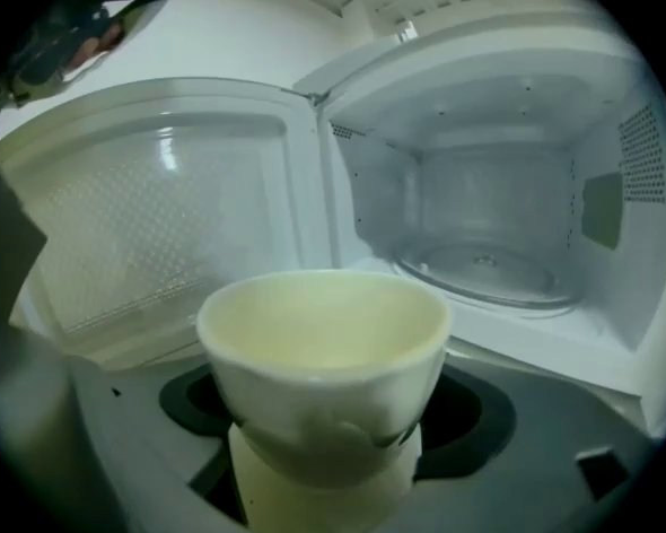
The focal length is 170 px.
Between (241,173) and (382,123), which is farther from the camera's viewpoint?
(382,123)

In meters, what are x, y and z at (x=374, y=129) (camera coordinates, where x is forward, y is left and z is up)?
(0.186, -0.054, 0.179)

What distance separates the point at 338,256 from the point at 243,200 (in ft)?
0.388

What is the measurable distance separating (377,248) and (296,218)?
13.0 centimetres

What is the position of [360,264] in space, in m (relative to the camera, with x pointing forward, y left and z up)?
(0.224, -0.037, 0.002)

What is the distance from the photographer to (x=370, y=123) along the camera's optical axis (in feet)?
0.570

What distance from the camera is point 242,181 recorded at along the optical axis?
133 mm

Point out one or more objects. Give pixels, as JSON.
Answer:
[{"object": "cup", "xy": [324, 343]}, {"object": "door", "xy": [157, 208]}]

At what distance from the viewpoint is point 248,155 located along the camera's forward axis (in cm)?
13.1

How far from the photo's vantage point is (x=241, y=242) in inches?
5.51

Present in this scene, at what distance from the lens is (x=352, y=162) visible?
190 millimetres

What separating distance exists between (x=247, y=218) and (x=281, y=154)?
0.241 feet

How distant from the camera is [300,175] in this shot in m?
0.161

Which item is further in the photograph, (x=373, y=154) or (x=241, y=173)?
(x=373, y=154)

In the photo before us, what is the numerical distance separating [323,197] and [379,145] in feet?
0.423

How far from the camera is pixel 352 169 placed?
0.631ft

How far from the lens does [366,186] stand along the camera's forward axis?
0.212 m

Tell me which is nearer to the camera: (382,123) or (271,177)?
(271,177)
